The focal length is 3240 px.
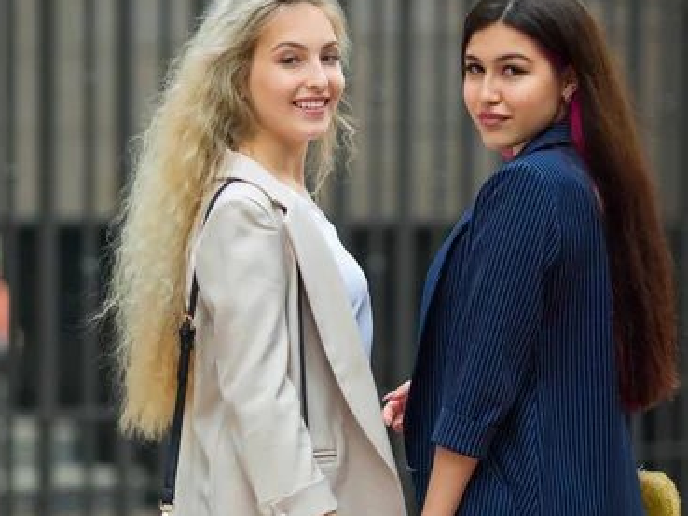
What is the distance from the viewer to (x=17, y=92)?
18781 millimetres

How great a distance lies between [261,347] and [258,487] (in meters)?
0.21

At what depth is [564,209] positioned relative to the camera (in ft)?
15.8

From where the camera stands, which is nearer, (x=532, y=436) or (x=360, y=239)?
(x=532, y=436)

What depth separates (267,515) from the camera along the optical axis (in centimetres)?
495

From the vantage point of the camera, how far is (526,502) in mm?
4859

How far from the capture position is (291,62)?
17.3 feet

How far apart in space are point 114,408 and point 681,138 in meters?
3.38

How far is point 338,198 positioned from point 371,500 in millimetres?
7517

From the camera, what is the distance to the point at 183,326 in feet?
16.9

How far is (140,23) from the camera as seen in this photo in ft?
59.3

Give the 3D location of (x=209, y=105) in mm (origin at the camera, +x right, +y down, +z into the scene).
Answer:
(-219, -249, 5282)

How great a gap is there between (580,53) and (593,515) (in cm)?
71

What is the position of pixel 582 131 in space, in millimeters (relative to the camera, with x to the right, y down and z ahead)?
(372, -197, 5047)

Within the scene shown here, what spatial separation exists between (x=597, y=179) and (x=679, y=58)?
928cm

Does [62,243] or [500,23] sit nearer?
[500,23]

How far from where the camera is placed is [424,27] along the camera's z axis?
16175 mm

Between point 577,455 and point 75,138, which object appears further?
point 75,138

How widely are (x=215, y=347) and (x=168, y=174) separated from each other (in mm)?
376

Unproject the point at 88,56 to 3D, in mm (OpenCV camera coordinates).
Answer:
(-881, -694, 11175)

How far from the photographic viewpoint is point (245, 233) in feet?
16.5
